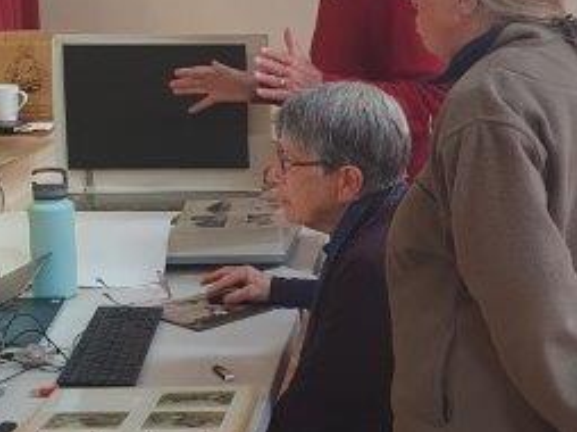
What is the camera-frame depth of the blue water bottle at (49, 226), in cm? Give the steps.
Edges: (49, 169), (56, 301)
Physical size across the line of sight: about 24.2 cm
Size in pixels = sqrt((56 - 49)^2 + (301 - 169)^2) = 132 px
Focal length: about 1230 px
Distance from the camera = focal length * physical size / size in pixels = 1230 * 24.2 / 132 = 225.5 cm
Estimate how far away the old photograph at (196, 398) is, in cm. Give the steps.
Edges: (159, 397), (234, 397)
Physical size across the line of sight: about 10.6 cm
Size in pixels = 234 - 159 = 75 px
Distance from the camera = focal length * physical size / size in pixels = 1230 * 10.6 / 75 = 173.8 cm
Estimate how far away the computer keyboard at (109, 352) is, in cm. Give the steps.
Edges: (58, 386), (160, 307)
Physical size across the line of sight: about 20.5 cm
Size in pixels = sqrt((160 - 58)^2 + (386 - 307)^2) = 129 px
Distance from the camera = focal length * physical size / size in pixels = 1230 * 20.5 / 129 = 195.5 cm
